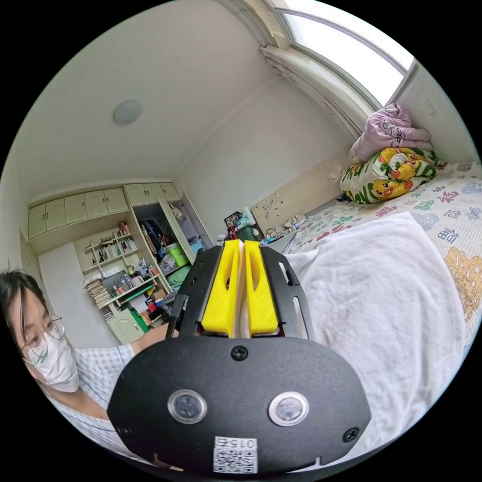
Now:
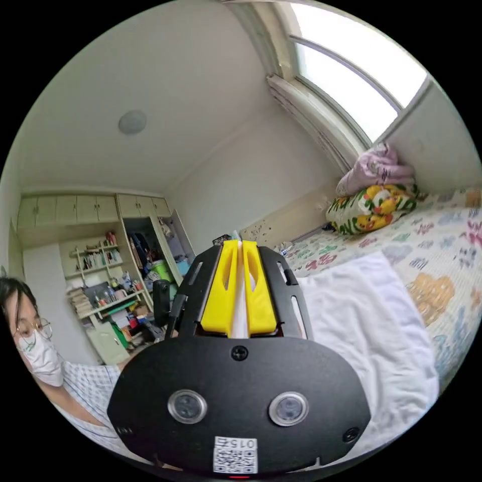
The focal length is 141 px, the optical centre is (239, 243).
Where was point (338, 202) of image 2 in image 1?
[352, 170]
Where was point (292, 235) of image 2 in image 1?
[306, 208]
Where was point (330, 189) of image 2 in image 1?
[343, 157]
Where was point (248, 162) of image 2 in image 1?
[253, 135]
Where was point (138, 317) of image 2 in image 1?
[156, 301]
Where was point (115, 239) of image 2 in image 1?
[128, 229]
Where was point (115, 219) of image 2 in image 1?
[125, 209]
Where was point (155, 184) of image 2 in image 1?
[161, 169]
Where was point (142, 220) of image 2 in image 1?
[153, 206]
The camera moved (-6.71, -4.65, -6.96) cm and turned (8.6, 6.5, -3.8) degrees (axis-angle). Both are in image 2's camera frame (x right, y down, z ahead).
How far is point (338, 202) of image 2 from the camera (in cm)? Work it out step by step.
Match in image 1: (352, 170)
Lens distortion: too large to triangulate
Depth by eye: about 162.9 cm
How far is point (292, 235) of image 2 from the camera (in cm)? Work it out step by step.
Match in image 1: (306, 208)
Lens distortion: too large to triangulate
Depth by eye: about 284.1 cm
